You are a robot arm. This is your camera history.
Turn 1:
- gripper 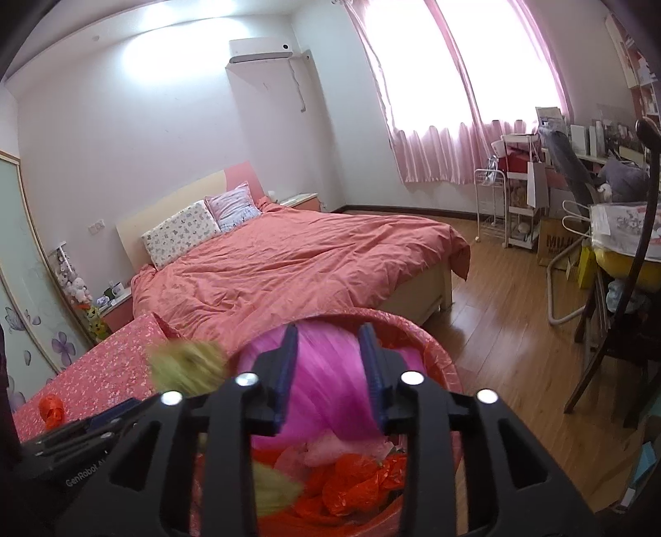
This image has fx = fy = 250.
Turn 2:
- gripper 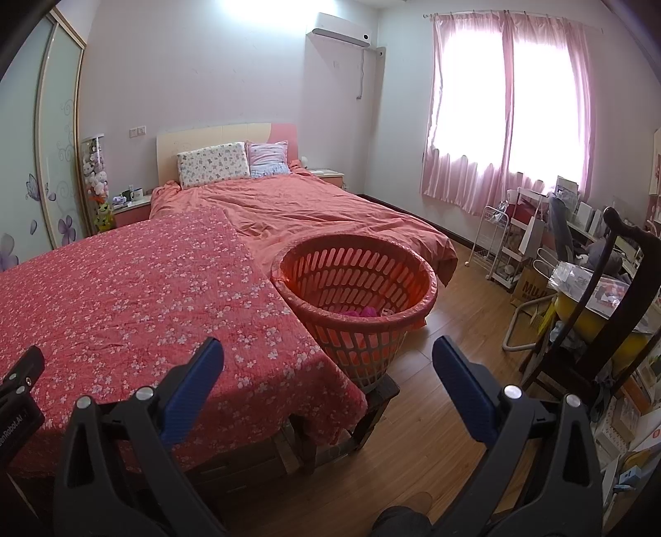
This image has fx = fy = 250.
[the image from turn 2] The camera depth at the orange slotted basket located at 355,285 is 0.59 m.
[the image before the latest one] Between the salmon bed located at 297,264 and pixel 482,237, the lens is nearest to the salmon bed located at 297,264.
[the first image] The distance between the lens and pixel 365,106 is 2.30 m.
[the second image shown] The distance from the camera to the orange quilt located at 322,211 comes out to 1.48 m.
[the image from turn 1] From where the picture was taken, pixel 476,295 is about 1.26 m away.
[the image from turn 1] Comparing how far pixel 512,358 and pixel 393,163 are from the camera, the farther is pixel 393,163.
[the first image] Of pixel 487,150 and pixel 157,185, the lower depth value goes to pixel 487,150.
